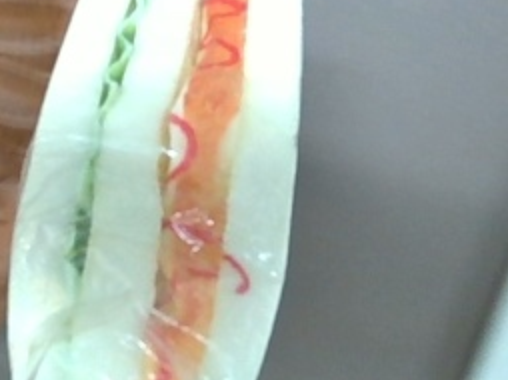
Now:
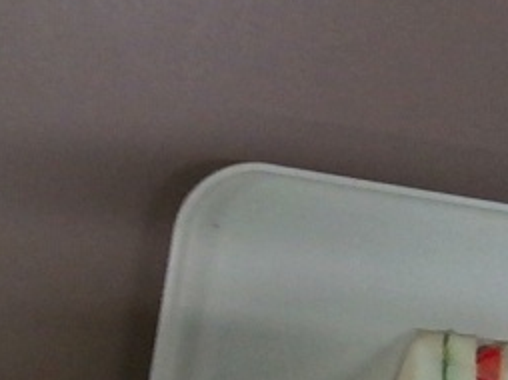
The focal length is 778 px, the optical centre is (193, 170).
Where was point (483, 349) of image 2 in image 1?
out of view
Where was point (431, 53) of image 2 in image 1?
out of view
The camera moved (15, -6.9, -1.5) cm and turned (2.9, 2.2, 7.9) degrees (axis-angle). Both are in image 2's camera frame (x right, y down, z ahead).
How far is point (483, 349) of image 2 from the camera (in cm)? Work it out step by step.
In image 1: out of view, so can't triangulate
Depth ≈ 33.6 cm
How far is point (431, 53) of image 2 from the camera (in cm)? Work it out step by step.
In image 1: out of view, so can't triangulate
Depth ≈ 32.4 cm
